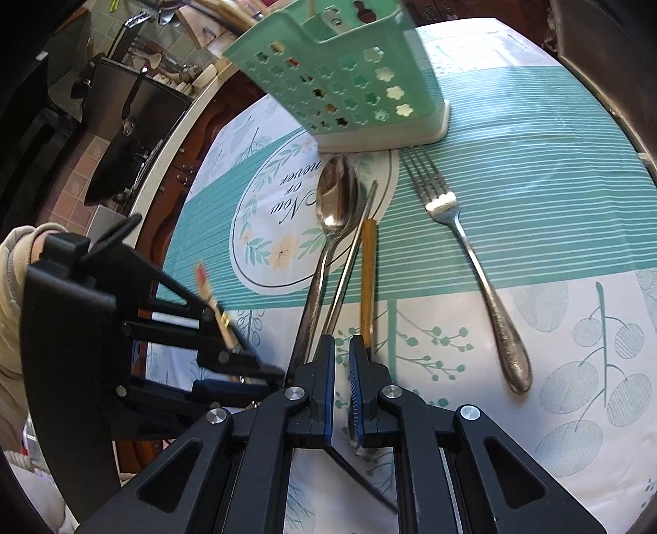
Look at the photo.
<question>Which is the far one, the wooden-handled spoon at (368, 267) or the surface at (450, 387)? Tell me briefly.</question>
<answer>It would be the wooden-handled spoon at (368, 267).</answer>
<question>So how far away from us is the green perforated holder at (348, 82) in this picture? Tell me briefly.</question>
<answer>I'd estimate 13.0 centimetres.</answer>
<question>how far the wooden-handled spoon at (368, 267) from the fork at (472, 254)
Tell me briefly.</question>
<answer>approx 6.4 centimetres</answer>
